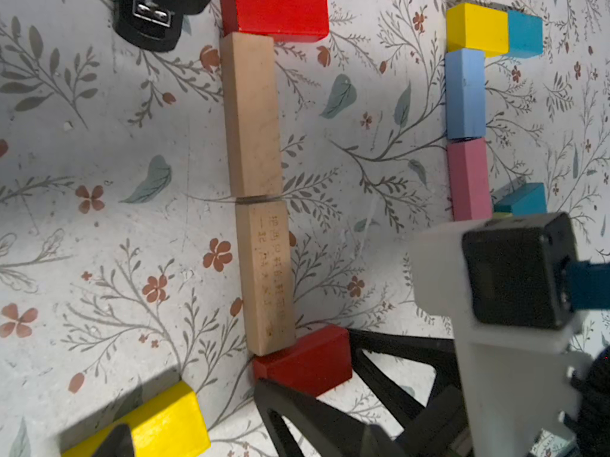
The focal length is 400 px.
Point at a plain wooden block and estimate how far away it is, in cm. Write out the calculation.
Location: (260, 220)
Endpoints: (260, 202), (272, 352)
Span in pixels = sqrt((272 - 260)**2 + (352 - 202)**2) = 150 px
Physical span ~ 7.4 cm
Distance = focal length * physical span / span in pixels = 400 * 7.4 / 150 = 19.7 cm
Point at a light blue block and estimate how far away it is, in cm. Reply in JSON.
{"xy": [463, 61], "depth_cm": 29.0}
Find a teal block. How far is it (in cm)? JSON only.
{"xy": [523, 202], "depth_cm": 34.4}
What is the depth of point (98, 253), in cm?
17.7
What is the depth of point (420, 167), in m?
0.292
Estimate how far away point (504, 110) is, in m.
0.348
